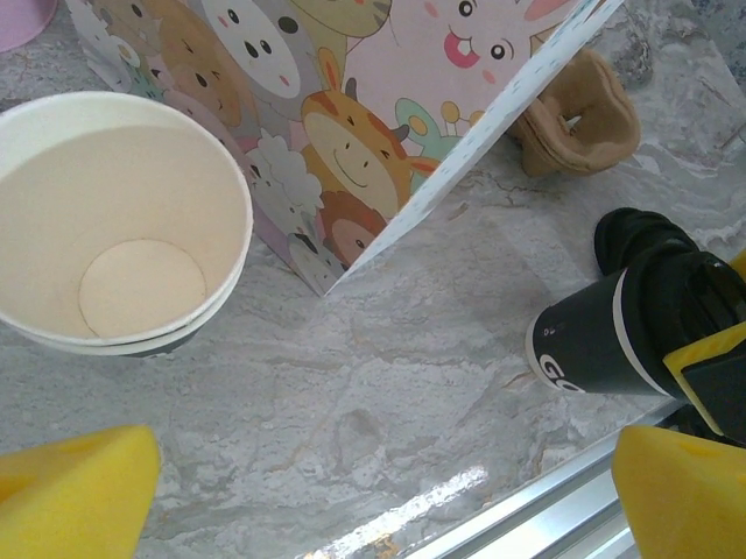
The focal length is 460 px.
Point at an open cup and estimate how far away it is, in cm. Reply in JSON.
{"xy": [117, 221], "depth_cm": 22.1}
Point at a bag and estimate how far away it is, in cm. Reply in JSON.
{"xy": [385, 105], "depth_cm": 15.1}
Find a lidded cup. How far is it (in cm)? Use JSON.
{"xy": [595, 338], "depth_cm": 26.5}
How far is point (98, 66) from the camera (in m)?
0.279
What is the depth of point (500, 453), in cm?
30.6
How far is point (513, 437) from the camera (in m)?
0.313
